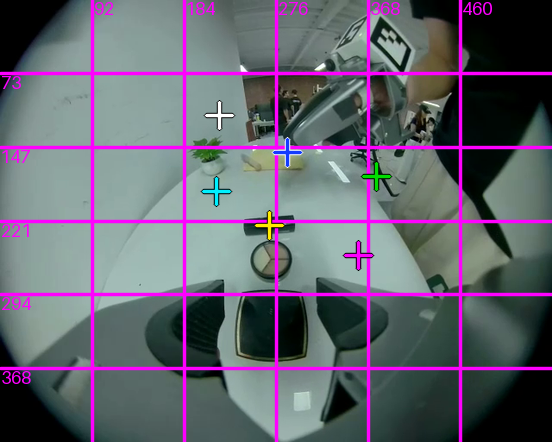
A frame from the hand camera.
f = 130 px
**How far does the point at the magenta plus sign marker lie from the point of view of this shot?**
0.157 m.

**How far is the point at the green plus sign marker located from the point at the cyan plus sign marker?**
About 2.916 m, straight-line.

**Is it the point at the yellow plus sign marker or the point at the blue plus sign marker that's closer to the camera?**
The point at the yellow plus sign marker, I think.

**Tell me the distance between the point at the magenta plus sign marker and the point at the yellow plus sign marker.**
Around 0.131 m.

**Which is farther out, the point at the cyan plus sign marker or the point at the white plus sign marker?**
The point at the white plus sign marker, it's more distant.

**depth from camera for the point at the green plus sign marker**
Roughly 2.078 m from the viewpoint.

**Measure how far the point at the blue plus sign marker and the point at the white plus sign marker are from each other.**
I get 0.694 m.

